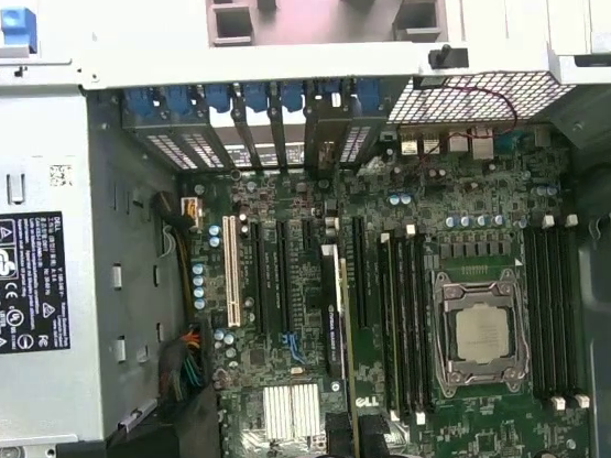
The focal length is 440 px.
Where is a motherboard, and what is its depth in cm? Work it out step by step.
Position in the image: (399, 289)
Endpoints: (213, 332), (578, 306)
Apparent span = sqrt((578 - 213)^2 + (332 - 306)^2) = 366 px
Physical span: about 30.3 cm
Depth = focal length * physical span / apparent span = 440 * 30.3 / 366 = 36.4 cm
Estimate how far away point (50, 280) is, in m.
0.20
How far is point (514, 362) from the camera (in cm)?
35.6
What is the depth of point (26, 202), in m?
0.20
